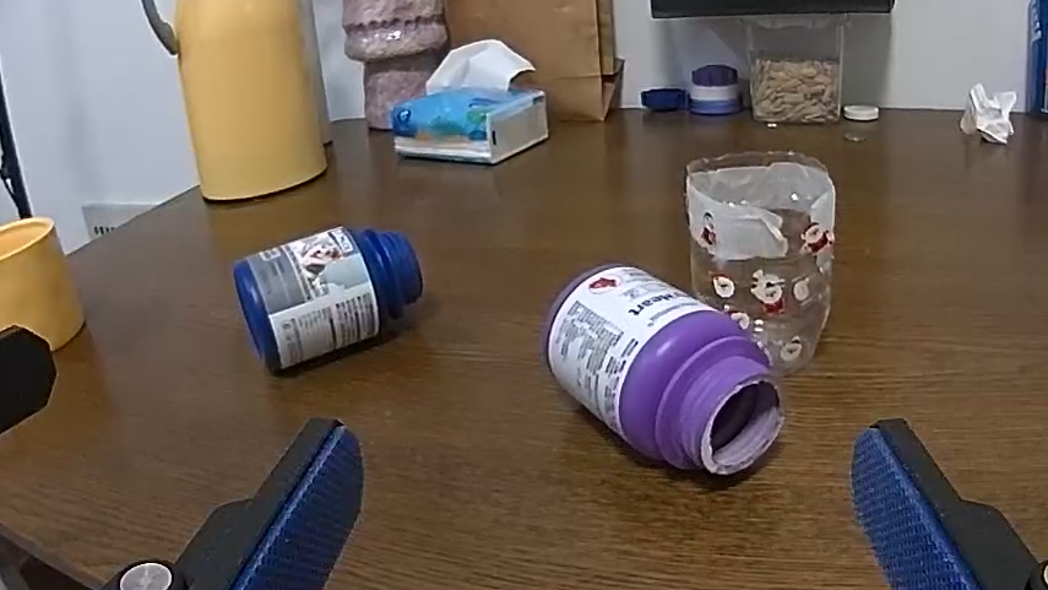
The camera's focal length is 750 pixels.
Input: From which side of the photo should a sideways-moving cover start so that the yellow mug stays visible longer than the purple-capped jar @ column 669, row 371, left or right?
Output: right
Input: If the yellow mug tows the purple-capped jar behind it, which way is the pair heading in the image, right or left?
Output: left
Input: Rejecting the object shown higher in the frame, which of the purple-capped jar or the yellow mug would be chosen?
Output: the purple-capped jar
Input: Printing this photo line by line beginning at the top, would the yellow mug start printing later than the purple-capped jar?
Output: no
